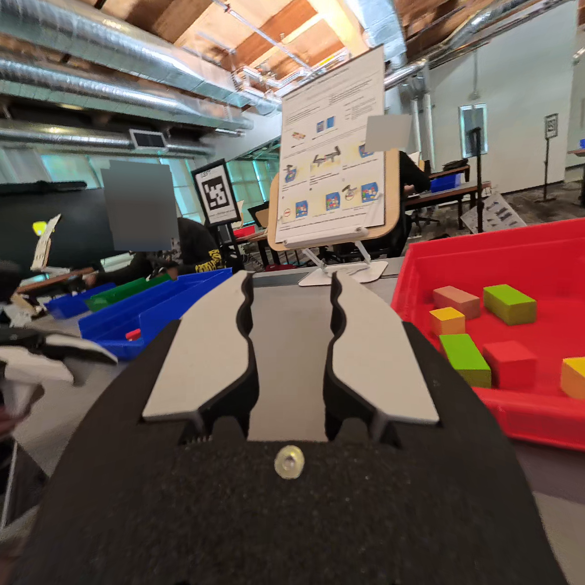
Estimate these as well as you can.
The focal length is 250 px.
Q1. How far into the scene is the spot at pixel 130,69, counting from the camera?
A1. 9.2 ft

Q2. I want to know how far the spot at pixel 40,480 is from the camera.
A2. 1.7 ft

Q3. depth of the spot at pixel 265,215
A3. 10.2 ft

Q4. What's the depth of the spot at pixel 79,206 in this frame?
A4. 10.8 ft

